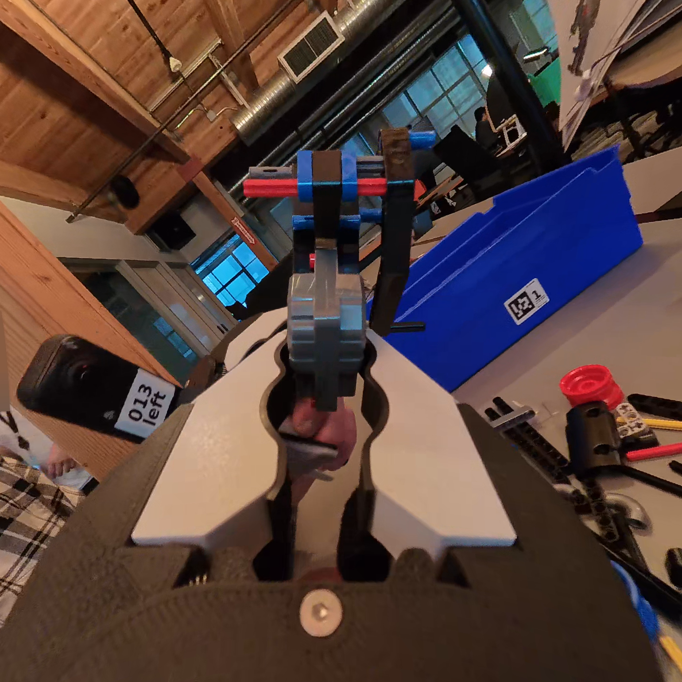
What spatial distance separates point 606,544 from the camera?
0.555 ft

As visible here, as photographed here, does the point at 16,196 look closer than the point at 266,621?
No

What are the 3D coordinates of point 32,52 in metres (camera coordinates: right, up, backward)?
(-2.274, 2.091, -2.686)

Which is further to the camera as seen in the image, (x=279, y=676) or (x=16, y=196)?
(x=16, y=196)

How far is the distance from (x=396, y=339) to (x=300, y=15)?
5777mm

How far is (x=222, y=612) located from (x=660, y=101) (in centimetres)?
292.4

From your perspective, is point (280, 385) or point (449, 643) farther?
point (280, 385)

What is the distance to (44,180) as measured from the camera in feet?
11.914

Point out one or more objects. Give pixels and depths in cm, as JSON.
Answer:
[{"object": "blue bin", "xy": [522, 262], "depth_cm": 36.2}, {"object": "counter", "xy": [660, 273], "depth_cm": 33.0}, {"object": "red axle", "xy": [269, 187], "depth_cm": 10.2}, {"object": "red wheel hub", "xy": [590, 385], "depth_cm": 25.4}, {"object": "lego assembly", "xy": [326, 332], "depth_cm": 10.4}]

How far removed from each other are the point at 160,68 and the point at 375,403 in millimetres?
4978

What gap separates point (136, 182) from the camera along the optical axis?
4874 millimetres

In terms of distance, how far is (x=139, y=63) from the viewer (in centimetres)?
353.5

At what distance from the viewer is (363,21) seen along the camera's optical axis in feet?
13.972

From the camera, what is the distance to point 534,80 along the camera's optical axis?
2.666 m

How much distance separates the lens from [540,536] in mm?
62

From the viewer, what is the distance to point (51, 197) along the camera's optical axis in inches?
138.02

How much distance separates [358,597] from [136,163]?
5808 millimetres

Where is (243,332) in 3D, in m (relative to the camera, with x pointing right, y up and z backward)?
(-0.058, 0.003, -0.207)
